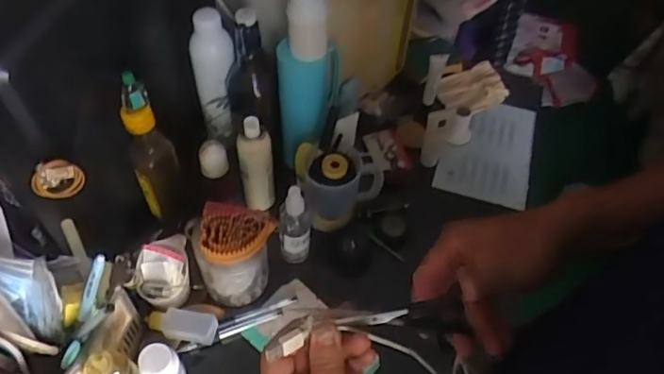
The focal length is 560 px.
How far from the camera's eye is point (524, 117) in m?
0.96

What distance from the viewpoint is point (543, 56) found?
2.10 m

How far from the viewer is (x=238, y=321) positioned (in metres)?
0.71

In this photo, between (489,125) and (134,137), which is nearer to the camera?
(134,137)

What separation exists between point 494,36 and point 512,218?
76.8 centimetres

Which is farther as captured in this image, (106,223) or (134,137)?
(106,223)

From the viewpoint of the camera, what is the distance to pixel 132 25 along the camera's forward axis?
0.62 metres

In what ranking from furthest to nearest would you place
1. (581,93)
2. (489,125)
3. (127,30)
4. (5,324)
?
1. (581,93)
2. (489,125)
3. (127,30)
4. (5,324)

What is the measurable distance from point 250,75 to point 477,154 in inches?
15.95

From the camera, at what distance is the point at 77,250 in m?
0.56

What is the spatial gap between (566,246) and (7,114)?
1.591 ft

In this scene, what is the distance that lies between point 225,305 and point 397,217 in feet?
0.89

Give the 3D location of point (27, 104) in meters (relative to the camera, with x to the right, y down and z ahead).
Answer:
(-0.277, -0.075, 0.505)

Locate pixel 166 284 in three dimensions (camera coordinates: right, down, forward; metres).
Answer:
(-0.207, 0.122, 0.693)

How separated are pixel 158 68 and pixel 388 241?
0.38 metres

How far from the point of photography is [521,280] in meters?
0.44

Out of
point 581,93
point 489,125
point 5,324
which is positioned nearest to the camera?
point 5,324

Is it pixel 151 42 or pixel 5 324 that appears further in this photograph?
pixel 151 42

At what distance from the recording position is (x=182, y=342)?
0.69 meters

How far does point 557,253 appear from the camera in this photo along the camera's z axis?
44.1 cm

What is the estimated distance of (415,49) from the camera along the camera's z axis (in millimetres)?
1050

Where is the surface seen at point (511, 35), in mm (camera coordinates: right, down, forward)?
(363, -306, 1123)

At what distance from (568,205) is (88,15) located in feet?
1.62
